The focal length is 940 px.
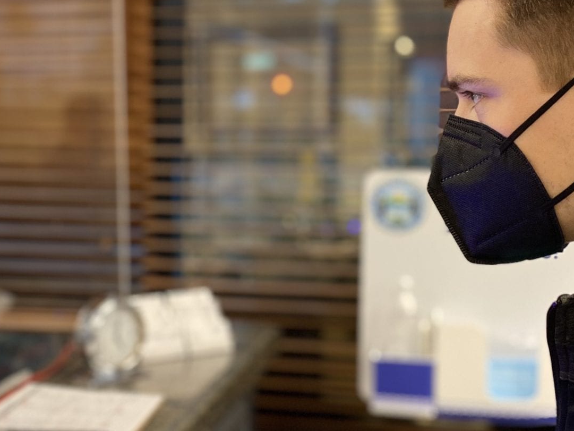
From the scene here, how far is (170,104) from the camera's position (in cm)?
263

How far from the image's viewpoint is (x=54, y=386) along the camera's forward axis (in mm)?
1689

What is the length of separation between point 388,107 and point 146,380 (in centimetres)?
106

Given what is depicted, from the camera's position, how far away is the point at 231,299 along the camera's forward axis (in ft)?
8.49

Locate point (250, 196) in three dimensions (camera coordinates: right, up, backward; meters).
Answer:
(-0.10, 0.05, -2.58)

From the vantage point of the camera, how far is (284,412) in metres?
2.58

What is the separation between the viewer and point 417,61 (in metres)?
2.49

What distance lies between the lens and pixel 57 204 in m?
2.38

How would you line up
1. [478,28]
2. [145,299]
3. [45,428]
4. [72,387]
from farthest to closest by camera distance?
[145,299] > [72,387] > [45,428] > [478,28]

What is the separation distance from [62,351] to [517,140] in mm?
1338

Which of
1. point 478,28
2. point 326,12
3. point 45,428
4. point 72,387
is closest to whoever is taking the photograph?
point 478,28

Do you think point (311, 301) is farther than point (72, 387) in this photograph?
Yes

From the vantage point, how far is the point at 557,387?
102 centimetres

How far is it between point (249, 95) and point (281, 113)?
0.10 metres

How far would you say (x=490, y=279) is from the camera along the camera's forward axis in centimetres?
211

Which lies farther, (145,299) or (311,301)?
(311,301)

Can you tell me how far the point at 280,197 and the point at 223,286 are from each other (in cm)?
29

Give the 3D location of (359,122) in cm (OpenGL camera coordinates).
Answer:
(19, 25, -253)

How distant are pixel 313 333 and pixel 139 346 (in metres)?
0.73

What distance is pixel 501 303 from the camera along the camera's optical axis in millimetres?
2096

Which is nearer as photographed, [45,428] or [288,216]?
[45,428]

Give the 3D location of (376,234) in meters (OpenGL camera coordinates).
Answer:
(0.21, -0.05, -2.21)

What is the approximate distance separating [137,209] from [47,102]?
1.61 feet
